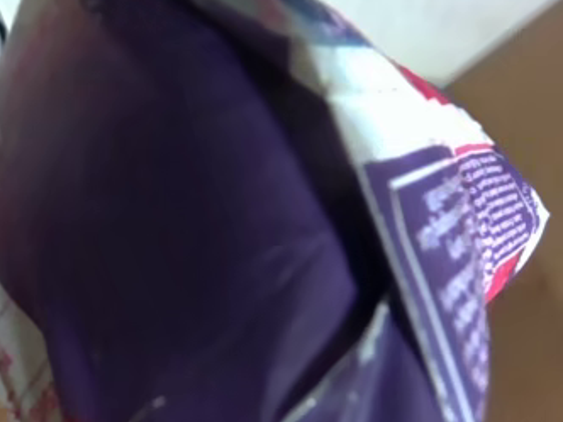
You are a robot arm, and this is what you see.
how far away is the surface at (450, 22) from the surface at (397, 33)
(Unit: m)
Close to 0.076 m.

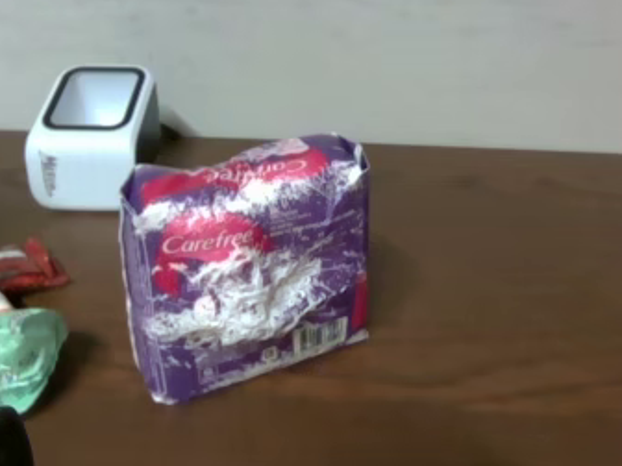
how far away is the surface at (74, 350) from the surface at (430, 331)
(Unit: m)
Close to 0.212 m.

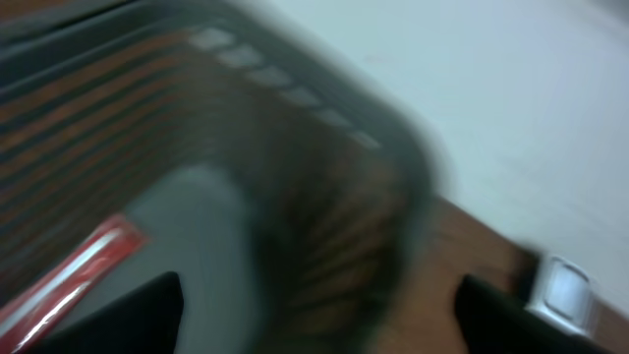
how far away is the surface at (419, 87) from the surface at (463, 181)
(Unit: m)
Close to 0.201 m.

